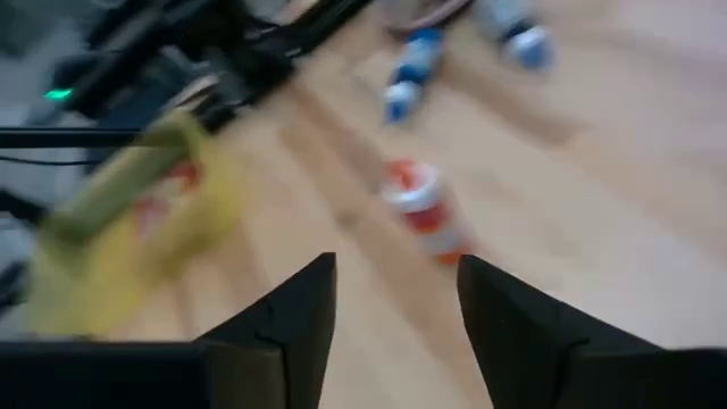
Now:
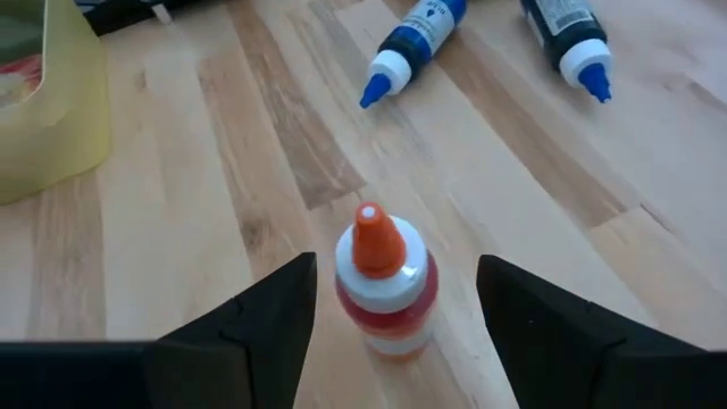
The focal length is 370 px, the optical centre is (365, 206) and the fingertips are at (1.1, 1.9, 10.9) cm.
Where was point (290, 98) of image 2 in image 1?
[345, 135]
